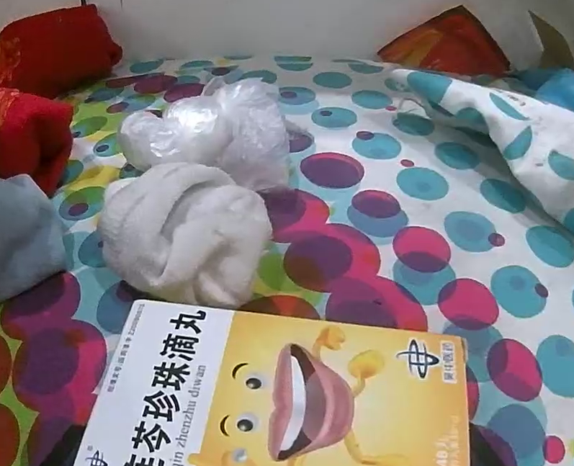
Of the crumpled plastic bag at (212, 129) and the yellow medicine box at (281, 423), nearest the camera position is the yellow medicine box.
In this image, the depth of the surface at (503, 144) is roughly 18.0 cm.
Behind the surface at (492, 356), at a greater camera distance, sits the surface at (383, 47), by 16.7 cm.
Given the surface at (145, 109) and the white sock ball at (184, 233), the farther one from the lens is the surface at (145, 109).
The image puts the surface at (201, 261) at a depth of 13.0 cm.
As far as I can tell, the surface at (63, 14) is 25.4 cm from the camera.
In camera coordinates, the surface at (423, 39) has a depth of 27.8 cm.
